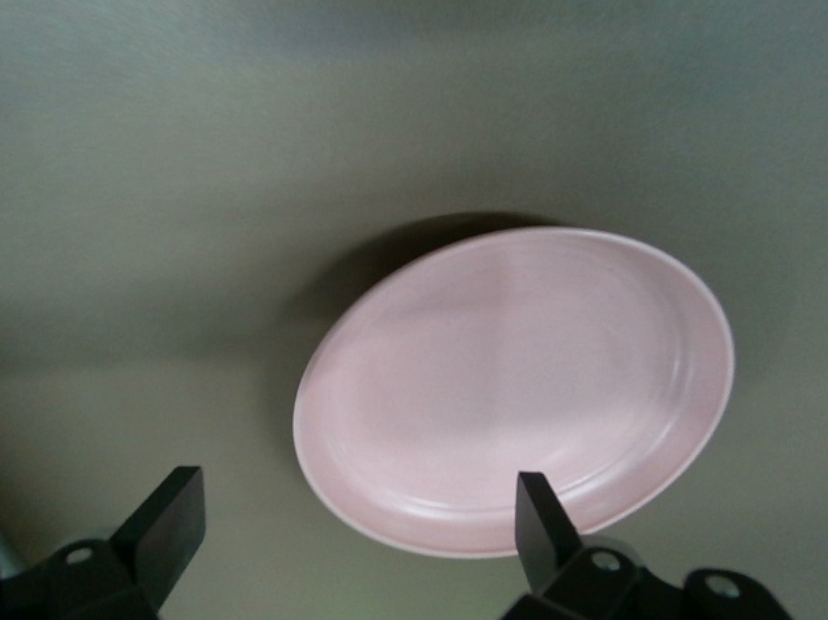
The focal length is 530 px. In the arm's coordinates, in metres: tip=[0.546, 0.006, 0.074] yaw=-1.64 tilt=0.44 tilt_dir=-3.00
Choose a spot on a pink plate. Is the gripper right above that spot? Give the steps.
Pink plate: pixel (514, 389)
Going straight down, the gripper lands at: (352, 358)
Offset right in the picture ≈ 0.076 m
Offset up in the picture ≈ -0.028 m
Picture right, in the arm's axes = (cos(yaw), sin(yaw)) = (cos(-1.64), sin(-1.64)) = (-0.069, -0.998)
Picture up, in the arm's axes = (-sin(yaw), cos(yaw)) = (0.998, -0.069)
Move = offset right × picture right + offset up × picture up = 0.076 × (-0.069, -0.998) + (-0.028) × (0.998, -0.069) = (-0.033, -0.074) m
New position = tip + move = (0.546, 0.006) + (-0.033, -0.074) = (0.513, -0.068) m
Length of the move = √((-0.033)² + (-0.074)²) = 0.081 m
Lined up (within 0.02 m)? 0.081 ≥ 0.02, so no
